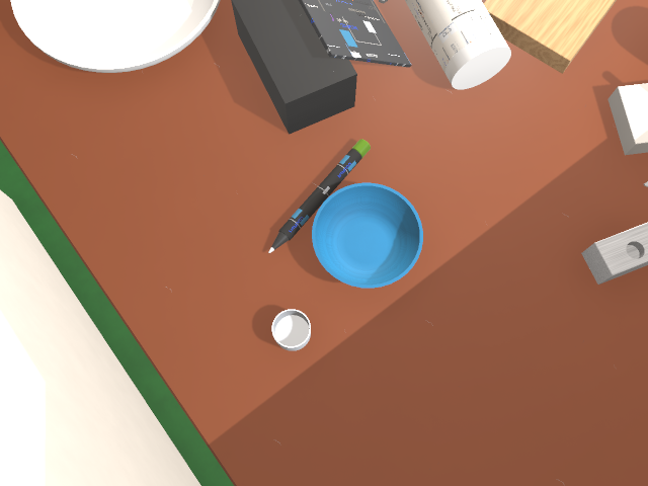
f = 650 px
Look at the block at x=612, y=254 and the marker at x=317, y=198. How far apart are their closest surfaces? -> 23 cm.
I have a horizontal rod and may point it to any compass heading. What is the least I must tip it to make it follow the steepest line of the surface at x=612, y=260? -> 1 deg.
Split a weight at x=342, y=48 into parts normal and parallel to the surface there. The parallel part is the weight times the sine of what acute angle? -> 40 deg.
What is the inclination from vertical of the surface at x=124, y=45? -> 90 deg.
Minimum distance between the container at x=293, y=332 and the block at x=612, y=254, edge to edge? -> 27 cm.
